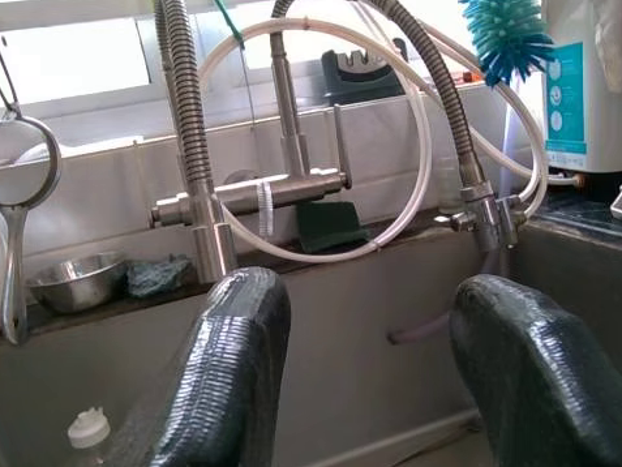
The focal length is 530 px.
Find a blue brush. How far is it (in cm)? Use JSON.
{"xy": [505, 22], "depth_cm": 40.4}
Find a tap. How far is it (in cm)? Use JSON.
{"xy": [189, 148], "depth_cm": 30.0}
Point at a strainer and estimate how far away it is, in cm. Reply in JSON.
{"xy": [11, 172], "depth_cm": 45.5}
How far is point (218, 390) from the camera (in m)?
0.061
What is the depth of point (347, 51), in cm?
58.1
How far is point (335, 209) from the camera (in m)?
0.549
